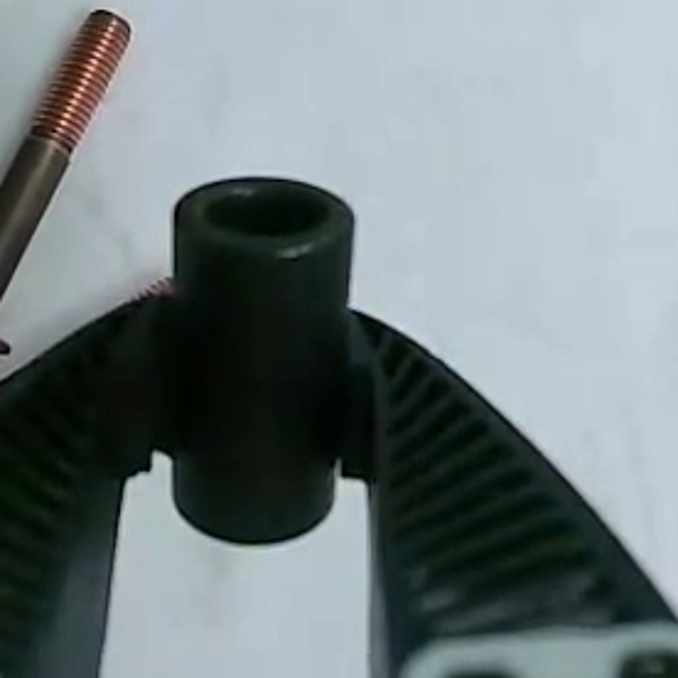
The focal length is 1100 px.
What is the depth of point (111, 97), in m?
0.221
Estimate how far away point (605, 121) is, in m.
0.229
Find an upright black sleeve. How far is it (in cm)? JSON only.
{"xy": [264, 268], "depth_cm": 11.7}
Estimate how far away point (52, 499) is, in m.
0.099
